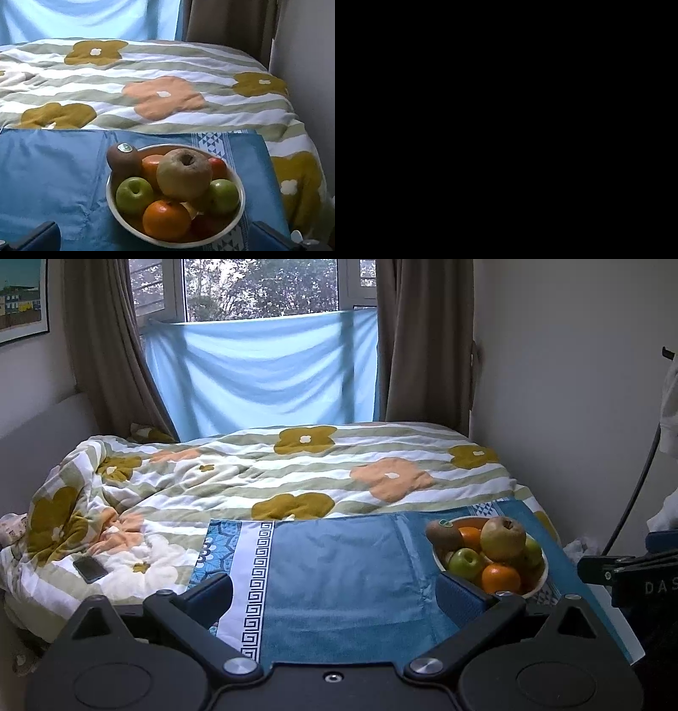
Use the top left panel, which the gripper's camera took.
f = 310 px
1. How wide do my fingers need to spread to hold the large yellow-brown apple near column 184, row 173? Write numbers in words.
Seven centimetres
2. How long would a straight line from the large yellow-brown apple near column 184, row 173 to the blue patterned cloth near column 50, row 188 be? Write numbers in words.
Twenty-two centimetres
